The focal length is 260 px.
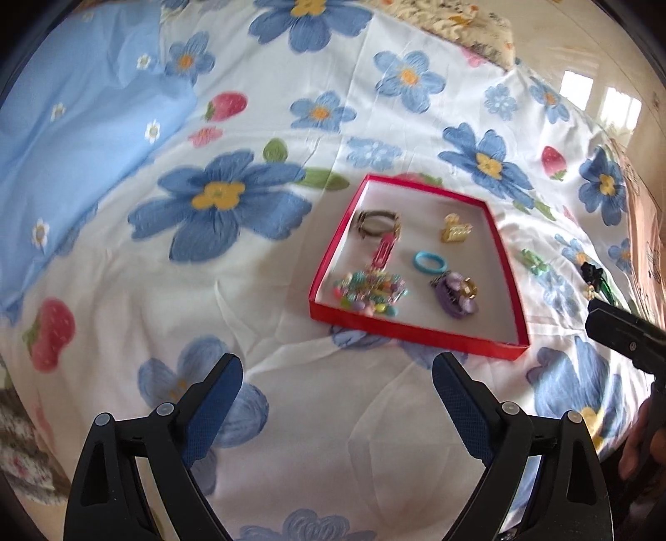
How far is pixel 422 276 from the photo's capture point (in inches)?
10.94

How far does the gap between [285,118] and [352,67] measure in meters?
0.196

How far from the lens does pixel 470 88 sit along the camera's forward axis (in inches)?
17.22

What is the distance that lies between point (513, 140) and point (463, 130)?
174 mm

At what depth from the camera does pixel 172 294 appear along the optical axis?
22.3cm

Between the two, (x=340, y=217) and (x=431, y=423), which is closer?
(x=431, y=423)

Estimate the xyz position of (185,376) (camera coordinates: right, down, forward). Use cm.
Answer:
(-12.6, 7.5, 17.6)

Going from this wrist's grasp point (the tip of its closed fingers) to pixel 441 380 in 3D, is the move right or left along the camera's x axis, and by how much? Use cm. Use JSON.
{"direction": "right", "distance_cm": 4.5}

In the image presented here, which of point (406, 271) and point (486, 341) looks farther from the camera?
point (406, 271)

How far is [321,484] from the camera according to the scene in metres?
0.130

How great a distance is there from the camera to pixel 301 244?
304 millimetres

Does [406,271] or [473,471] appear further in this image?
[406,271]

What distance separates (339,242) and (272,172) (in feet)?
0.661

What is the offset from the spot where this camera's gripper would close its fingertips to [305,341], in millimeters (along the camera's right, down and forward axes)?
(-27, 13, 86)

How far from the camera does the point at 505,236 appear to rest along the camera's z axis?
35.8 cm

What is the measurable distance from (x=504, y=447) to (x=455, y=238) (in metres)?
0.310

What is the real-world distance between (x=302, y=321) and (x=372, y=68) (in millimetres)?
558

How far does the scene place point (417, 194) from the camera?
39.6 centimetres

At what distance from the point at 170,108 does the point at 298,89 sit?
0.994 ft

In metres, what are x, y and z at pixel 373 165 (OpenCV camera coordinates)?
(0.069, -0.233, 0.459)

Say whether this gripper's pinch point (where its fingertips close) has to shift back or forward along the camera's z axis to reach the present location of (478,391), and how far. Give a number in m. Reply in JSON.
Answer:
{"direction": "back", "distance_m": 0.054}

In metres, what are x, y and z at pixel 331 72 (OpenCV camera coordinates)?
(-0.015, -0.479, 0.430)

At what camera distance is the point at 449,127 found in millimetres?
502

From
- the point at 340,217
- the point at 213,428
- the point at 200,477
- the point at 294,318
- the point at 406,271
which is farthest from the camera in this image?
the point at 340,217

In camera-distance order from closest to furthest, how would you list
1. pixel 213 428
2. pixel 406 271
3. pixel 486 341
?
pixel 213 428
pixel 486 341
pixel 406 271

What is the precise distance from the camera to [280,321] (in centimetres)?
23.1

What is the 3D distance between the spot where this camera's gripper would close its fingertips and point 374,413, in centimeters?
7.1
